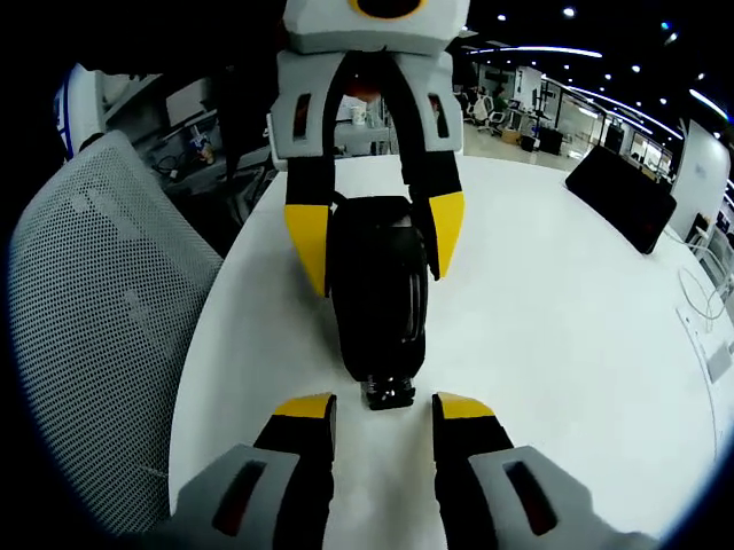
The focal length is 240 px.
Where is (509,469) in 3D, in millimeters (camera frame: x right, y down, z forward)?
(39, 56, 48)

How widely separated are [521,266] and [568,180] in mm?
357

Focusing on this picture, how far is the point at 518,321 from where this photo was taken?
15.9 centimetres

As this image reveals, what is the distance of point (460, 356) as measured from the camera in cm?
14.4

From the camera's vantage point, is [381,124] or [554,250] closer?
[554,250]

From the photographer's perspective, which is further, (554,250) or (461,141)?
(554,250)

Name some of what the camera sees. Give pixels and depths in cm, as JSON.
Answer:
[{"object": "tape", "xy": [376, 311], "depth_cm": 10.0}]

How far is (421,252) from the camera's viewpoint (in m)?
0.10

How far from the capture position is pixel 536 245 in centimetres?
22.2

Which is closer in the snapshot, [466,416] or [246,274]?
[466,416]

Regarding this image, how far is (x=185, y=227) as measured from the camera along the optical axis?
0.19 m

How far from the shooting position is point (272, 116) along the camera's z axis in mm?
86

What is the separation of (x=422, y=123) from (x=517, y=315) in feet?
0.48

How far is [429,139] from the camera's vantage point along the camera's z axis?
0.10 m

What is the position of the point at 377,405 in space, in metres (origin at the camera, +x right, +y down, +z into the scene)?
(0.000, 0.065, 0.116)

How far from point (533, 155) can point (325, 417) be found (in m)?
4.57

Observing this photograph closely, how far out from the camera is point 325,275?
116 mm

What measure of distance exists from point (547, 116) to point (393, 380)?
19.248 feet
